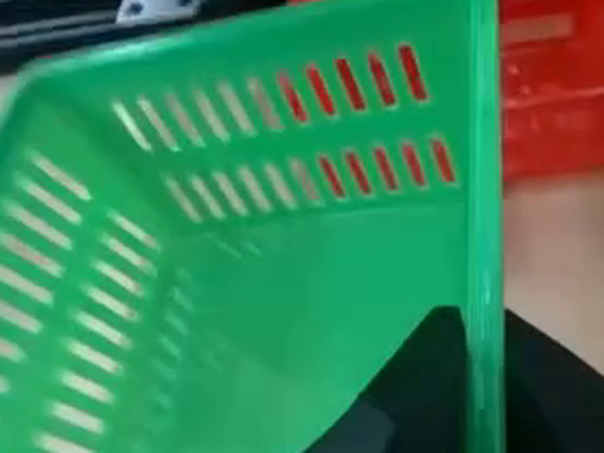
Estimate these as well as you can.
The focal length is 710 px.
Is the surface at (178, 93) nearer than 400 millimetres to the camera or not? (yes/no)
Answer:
Yes
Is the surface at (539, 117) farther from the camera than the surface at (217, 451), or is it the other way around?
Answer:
The surface at (539, 117)
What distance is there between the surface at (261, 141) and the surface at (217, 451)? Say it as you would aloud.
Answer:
Seventy-seven millimetres
